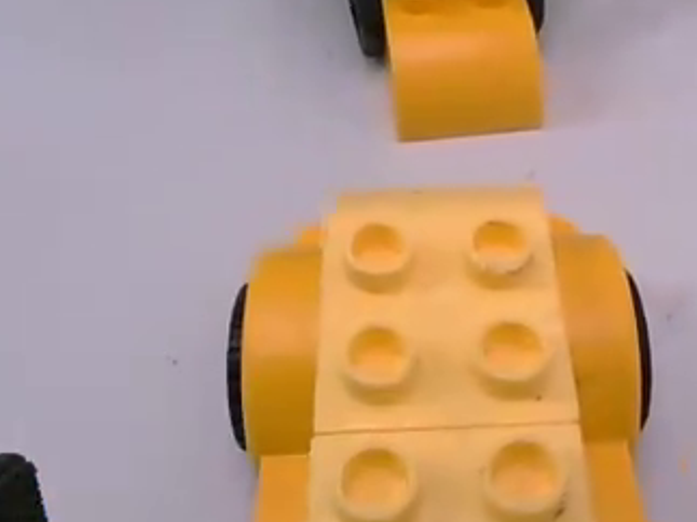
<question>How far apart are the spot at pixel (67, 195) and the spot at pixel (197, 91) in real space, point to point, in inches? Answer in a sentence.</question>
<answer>The direct distance between the spot at pixel (67, 195) and the spot at pixel (197, 91) works out to 1.5 in.</answer>
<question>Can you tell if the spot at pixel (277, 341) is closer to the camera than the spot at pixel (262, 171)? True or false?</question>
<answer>true</answer>
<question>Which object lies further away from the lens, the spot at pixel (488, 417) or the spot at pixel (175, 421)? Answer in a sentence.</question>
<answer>Of the spot at pixel (488, 417) and the spot at pixel (175, 421), the camera is farther from the spot at pixel (175, 421).</answer>
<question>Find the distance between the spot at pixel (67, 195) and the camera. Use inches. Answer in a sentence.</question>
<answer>In this image, the depth of the spot at pixel (67, 195) is roughly 7.3 in.</answer>
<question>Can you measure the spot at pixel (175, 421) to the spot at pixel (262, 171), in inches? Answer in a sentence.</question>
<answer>The spot at pixel (175, 421) and the spot at pixel (262, 171) sit about 2.3 in from each other.</answer>
